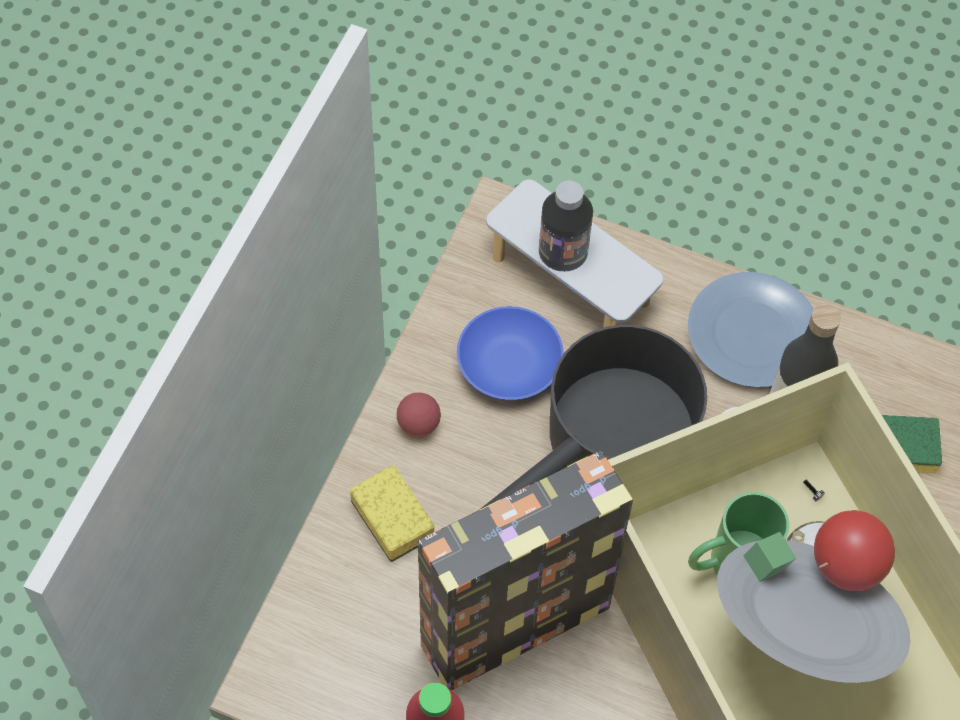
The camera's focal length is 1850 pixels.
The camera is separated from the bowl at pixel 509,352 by 2.1 m.
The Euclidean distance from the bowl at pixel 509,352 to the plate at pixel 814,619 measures 0.5 m.
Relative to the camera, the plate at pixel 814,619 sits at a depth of 1.8 m.
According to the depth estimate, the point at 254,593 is 2.6 m from the camera.
